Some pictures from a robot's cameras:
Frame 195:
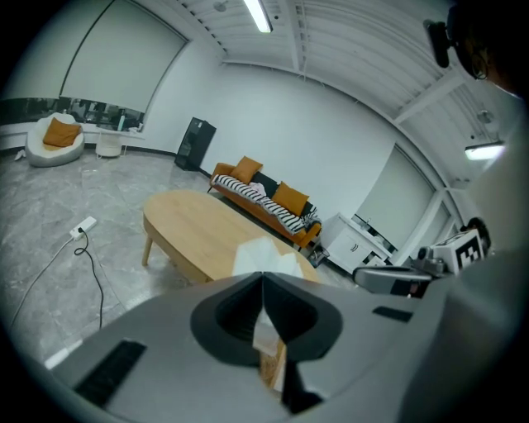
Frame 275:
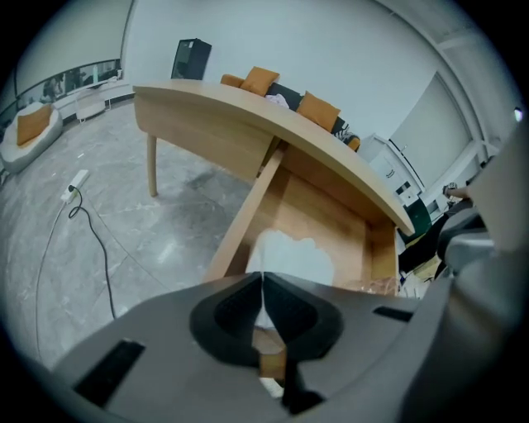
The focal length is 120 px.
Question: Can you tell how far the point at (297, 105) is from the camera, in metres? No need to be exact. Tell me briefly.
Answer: It's about 1.3 m away.

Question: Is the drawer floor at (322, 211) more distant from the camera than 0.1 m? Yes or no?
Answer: Yes.

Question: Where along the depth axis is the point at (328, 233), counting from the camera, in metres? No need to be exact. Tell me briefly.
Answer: 0.2 m or so.

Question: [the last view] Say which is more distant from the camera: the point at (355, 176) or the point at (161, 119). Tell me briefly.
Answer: The point at (161, 119) is the farther one.

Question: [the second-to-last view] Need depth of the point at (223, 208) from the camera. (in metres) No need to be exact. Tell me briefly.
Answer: Roughly 0.8 m.

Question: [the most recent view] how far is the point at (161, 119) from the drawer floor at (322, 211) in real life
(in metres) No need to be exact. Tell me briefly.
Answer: 0.4 m

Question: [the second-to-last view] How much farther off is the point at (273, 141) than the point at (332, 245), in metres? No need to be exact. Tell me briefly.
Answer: 0.4 m behind.

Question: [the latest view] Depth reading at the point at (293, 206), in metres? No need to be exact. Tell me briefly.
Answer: The camera is 0.2 m from the point at (293, 206).

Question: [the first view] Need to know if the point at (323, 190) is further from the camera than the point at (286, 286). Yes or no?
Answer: Yes.

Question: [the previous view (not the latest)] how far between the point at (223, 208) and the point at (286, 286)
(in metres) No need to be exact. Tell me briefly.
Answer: They're about 0.7 m apart.

